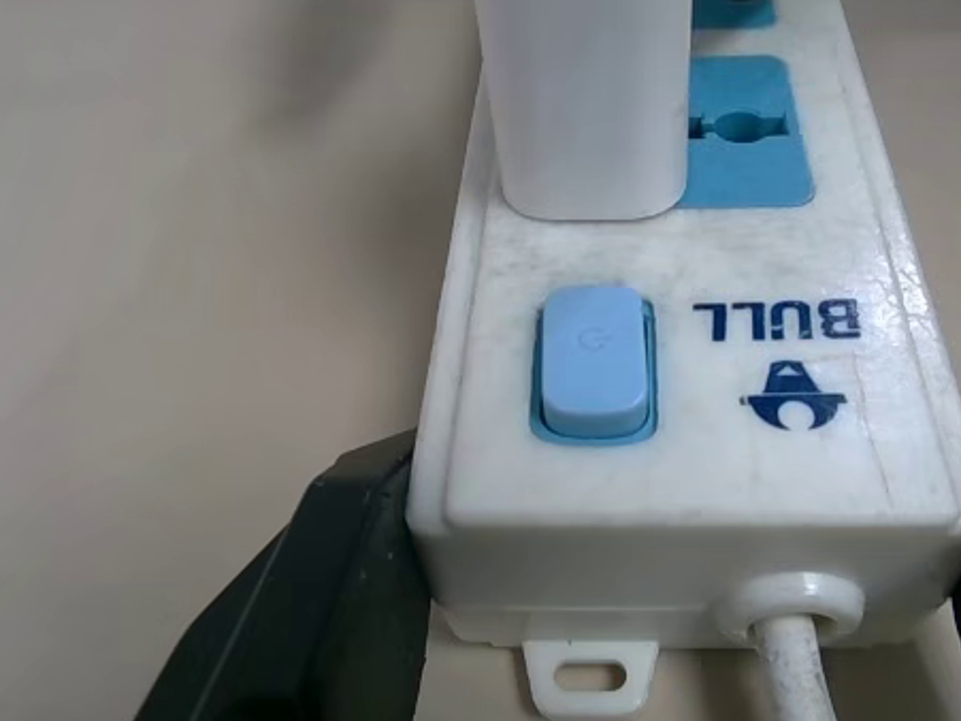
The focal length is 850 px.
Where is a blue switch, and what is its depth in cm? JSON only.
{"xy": [593, 365], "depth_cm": 8.6}
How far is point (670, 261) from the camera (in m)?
0.10
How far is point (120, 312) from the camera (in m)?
0.13
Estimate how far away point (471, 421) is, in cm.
8.6
